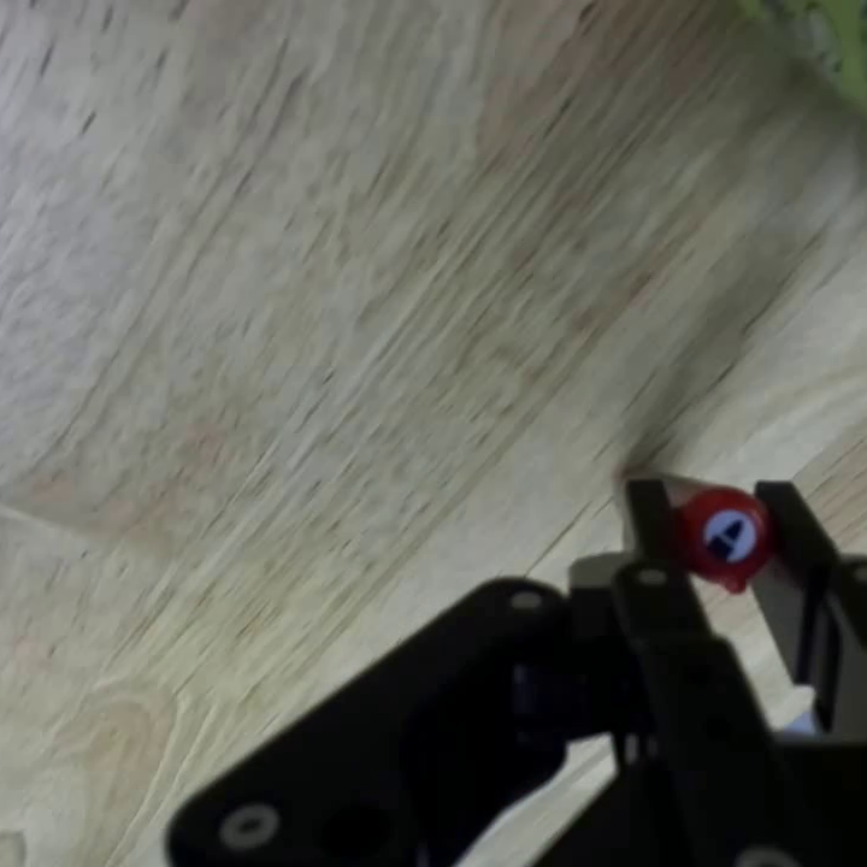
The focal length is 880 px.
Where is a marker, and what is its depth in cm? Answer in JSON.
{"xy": [729, 536], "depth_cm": 15.5}
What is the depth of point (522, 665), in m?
0.112
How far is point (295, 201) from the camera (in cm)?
20.4
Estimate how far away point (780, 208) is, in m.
0.233
